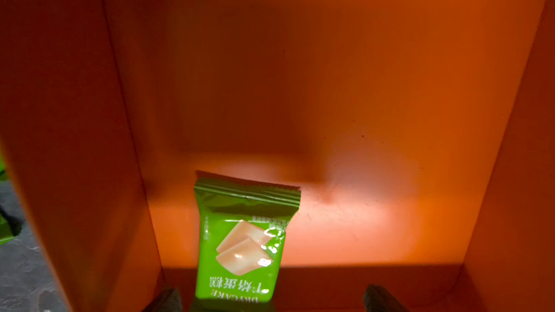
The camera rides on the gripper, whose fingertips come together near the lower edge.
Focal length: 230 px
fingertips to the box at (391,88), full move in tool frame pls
From the current fingertip position, the box at (391,88) is reached by moving 5.5 centimetres right, 7.1 centimetres up and 4.8 centimetres forward.
